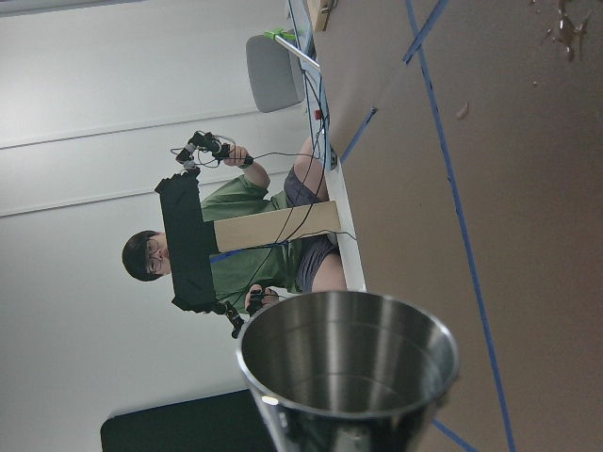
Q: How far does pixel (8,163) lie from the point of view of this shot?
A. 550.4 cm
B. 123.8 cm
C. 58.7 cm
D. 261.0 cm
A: D
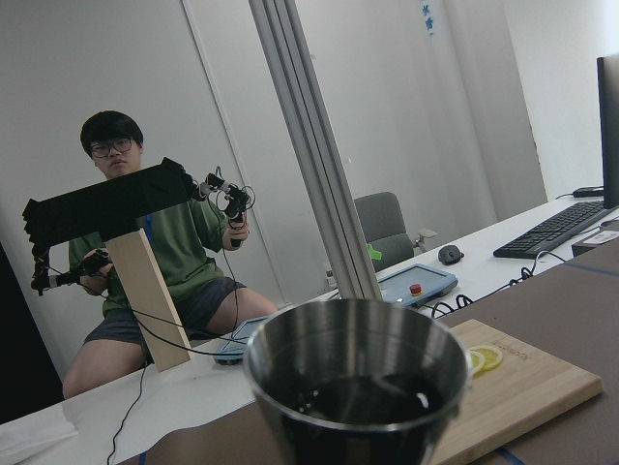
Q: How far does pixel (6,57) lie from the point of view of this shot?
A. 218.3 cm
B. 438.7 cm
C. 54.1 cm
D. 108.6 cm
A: A
